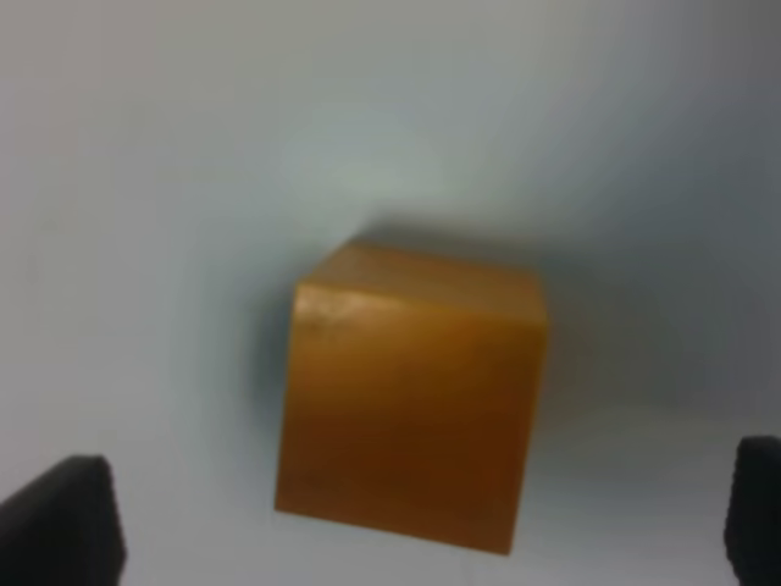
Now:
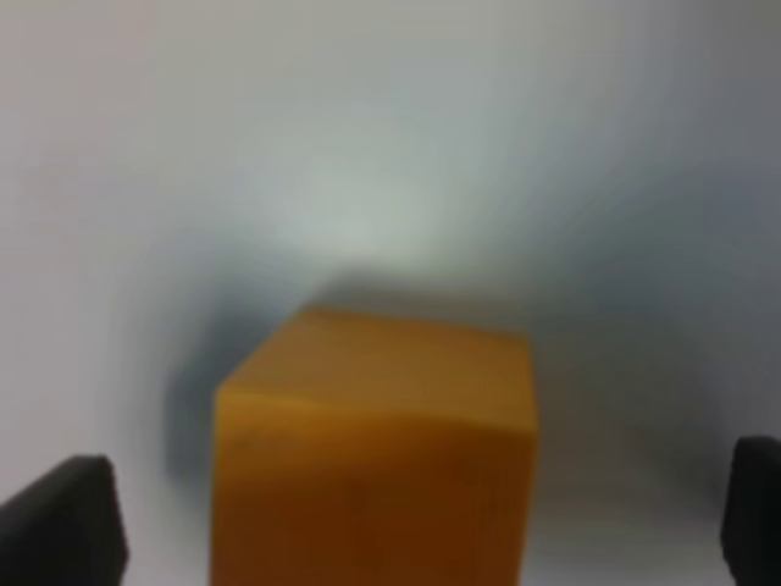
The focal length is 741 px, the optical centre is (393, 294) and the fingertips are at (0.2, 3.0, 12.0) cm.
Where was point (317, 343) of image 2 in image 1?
[363, 267]
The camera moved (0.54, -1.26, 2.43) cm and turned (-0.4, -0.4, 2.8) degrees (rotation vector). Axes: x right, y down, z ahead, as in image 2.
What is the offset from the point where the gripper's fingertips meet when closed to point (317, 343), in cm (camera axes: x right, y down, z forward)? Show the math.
Same point in image 1: (363, 267)
Lens distortion: small
Corrected for the turn = (363, 267) rotated by (0.4, 0.4, -2.8) degrees = (367, 263)
Shift in y = 263 - 343 = -80 px
Pixels from centre = 263 - 294 = -31 px
Depth = (focal length * move down - pixels from centre * move ahead) / shift = (741 * (-1.26) - (-31) * 2.43) / (-80) = (-933.66 - (-75.33)) / (-80) = -858.33 / (-80) = 10.7 cm
Right of the camera = (x - centre x) * depth / focal length = (317 - 393) * 10.7 / 741 = -1.1 cm
Down from the camera = (y - centre y) * depth / focal length = (343 - 294) * 10.7 / 741 = 0.7 cm
Offset = (right, down, depth) - fingertips = (-1.1, 0.7, 10.7) - (0.2, 3.0, 12.0) = (-1.3, -2.3, -1.3) cm
Between the fingers? no
